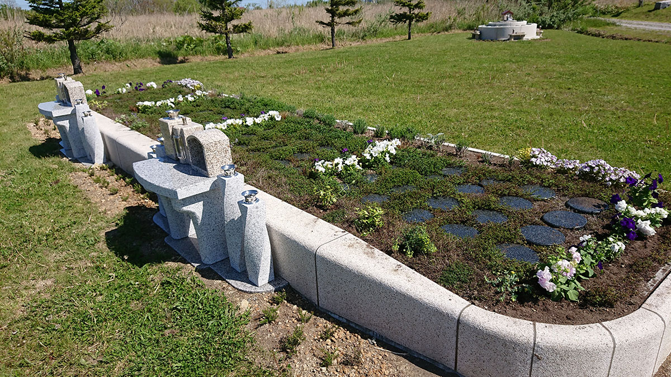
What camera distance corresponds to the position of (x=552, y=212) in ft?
12.5

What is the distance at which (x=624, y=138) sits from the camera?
619 cm

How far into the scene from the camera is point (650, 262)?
2.96m

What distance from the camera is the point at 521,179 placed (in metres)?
4.50

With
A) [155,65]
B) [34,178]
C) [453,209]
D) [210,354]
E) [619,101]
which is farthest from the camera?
[155,65]

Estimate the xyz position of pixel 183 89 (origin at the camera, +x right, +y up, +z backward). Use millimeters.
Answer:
(-3547, 2325, -9961)

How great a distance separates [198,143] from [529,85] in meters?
9.16

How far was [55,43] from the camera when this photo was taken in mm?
15133

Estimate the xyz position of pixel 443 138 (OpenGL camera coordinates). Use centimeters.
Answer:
(150, 70, -593)

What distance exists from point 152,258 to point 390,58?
532 inches

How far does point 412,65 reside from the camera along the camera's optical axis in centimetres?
1411

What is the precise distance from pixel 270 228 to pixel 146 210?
2248 millimetres

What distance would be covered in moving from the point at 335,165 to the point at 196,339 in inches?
99.7

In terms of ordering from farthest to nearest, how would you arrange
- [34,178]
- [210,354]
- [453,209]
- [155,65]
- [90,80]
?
[155,65] > [90,80] > [34,178] > [453,209] > [210,354]

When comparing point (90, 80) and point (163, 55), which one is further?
point (163, 55)

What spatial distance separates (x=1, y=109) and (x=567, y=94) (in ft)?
42.4

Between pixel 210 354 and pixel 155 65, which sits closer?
pixel 210 354

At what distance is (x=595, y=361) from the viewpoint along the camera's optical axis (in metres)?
2.17

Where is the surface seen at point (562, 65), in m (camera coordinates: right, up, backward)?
(6.85, 3.72, -12.85)

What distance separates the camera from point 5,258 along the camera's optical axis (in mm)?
3889

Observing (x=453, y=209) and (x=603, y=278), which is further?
(x=453, y=209)

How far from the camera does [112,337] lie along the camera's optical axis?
9.50 ft

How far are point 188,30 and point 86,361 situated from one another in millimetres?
19130
